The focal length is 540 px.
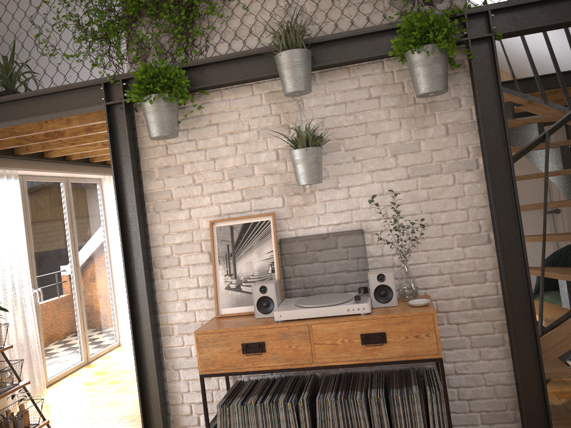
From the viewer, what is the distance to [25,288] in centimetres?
511

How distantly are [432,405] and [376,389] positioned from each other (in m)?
0.29

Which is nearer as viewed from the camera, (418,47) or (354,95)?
(418,47)

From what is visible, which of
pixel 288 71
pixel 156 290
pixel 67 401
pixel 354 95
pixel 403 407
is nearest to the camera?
pixel 403 407

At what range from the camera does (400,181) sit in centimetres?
315

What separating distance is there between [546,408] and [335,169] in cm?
173

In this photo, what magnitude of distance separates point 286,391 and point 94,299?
178 inches

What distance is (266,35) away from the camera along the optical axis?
326 cm

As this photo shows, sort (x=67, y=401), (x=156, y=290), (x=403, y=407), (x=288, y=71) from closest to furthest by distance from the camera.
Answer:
(x=403, y=407), (x=288, y=71), (x=156, y=290), (x=67, y=401)

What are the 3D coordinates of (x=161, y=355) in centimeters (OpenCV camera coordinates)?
(-79, 90, 347)

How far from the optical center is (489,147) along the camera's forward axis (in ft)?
9.87

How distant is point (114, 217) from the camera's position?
6.96 metres

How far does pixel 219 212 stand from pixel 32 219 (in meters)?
3.36

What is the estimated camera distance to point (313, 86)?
10.6 feet

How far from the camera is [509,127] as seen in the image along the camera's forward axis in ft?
15.1

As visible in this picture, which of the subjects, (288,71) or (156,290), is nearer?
(288,71)

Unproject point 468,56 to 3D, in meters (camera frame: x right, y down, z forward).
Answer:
(1.01, -0.87, 2.96)

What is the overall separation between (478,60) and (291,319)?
1.76 meters

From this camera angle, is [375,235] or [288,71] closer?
[288,71]

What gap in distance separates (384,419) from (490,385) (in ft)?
2.41

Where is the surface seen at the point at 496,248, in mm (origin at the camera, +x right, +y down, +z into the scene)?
(1176, 192, 3046)

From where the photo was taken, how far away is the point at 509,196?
3.00 meters

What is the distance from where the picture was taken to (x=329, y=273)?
3215mm
